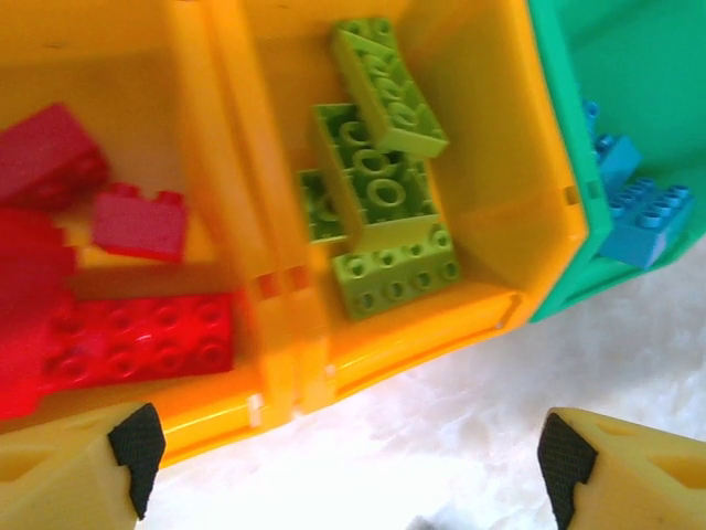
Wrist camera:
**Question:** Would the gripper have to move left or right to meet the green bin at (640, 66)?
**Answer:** right

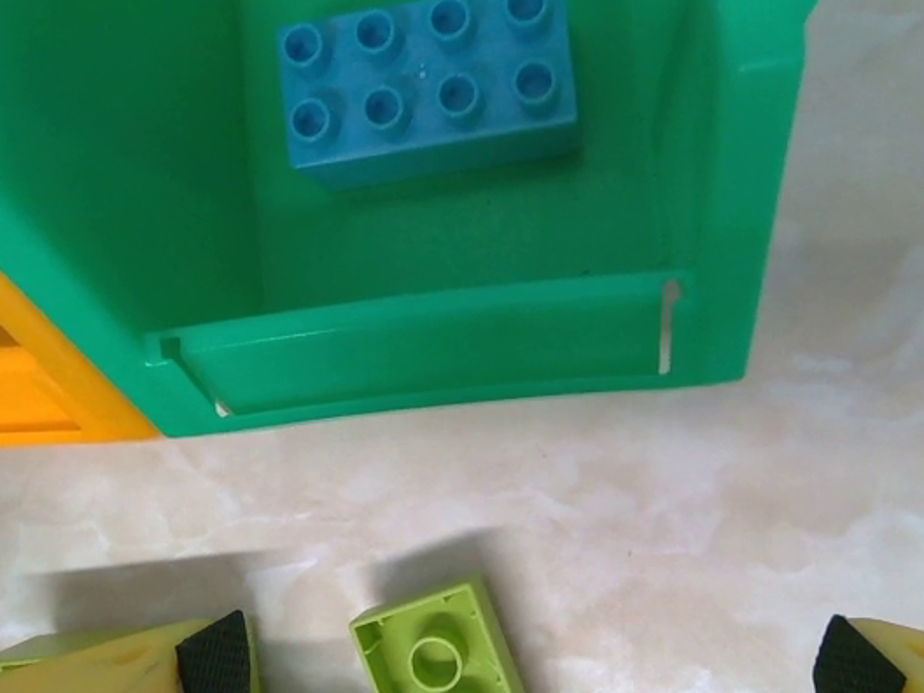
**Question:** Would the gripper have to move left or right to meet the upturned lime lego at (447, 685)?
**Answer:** left

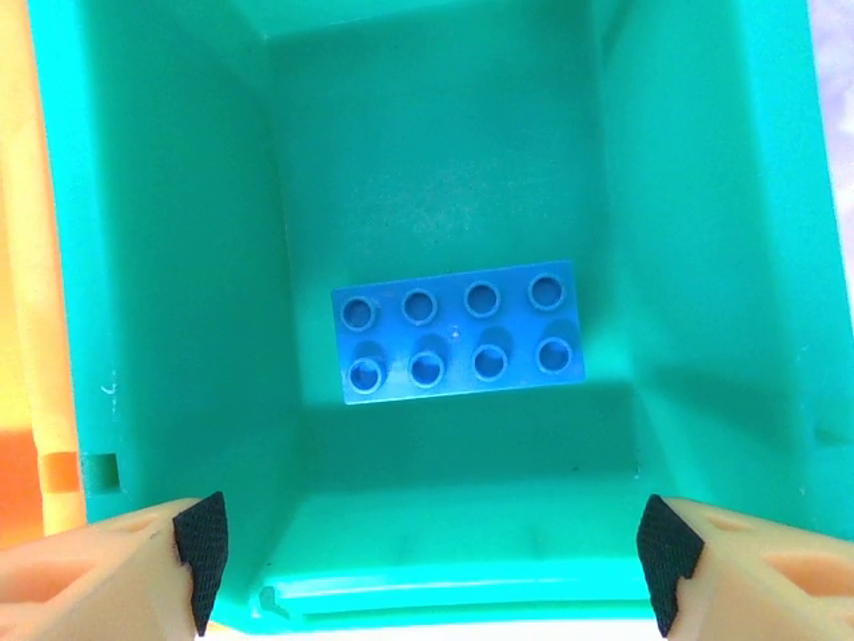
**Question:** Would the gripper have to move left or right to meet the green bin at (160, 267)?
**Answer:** left

